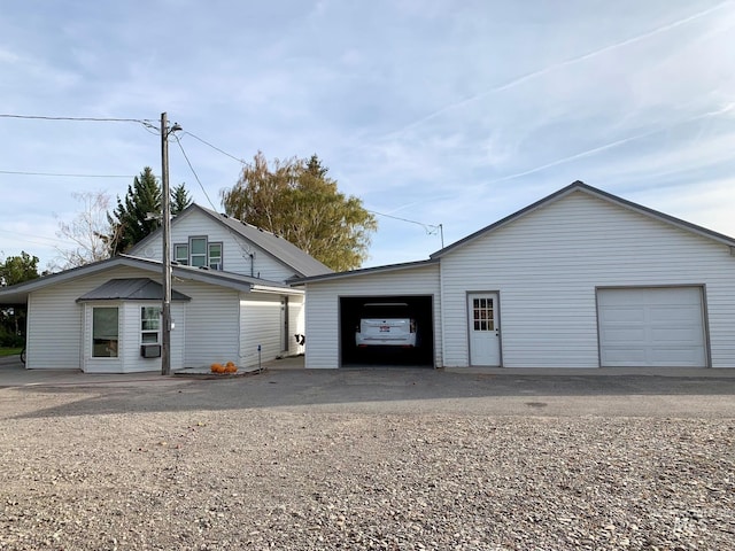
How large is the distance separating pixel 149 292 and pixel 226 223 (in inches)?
296

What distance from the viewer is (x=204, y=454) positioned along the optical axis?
213 inches

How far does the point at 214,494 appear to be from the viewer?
4.17 m

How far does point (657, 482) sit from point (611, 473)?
1.26 ft

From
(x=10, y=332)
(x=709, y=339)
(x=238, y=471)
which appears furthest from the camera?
(x=10, y=332)

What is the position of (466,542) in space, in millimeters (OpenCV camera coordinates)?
(685, 1840, 3234)

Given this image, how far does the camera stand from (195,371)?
12.9m

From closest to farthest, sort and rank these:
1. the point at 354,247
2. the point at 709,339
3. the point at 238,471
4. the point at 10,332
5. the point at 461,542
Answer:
the point at 461,542, the point at 238,471, the point at 709,339, the point at 10,332, the point at 354,247

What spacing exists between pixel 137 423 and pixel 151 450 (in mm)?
1733

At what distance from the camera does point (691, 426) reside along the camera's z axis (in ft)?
20.8

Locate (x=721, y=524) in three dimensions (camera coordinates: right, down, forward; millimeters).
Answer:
(2614, 1835, 3463)

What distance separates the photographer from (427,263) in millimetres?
13273

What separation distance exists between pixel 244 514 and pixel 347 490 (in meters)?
0.93

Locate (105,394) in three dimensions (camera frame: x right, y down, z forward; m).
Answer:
(-5.46, 2.47, 9.77)

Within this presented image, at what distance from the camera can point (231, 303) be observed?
555 inches

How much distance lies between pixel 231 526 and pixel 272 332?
13.6 m

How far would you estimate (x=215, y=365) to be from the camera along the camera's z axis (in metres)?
12.7

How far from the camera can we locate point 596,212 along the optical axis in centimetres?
1268

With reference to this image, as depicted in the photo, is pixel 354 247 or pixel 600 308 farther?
pixel 354 247

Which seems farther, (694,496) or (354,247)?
(354,247)

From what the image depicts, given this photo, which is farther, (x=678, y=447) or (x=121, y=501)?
(x=678, y=447)

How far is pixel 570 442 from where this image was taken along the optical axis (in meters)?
5.64

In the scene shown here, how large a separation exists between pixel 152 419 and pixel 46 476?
2.62 metres
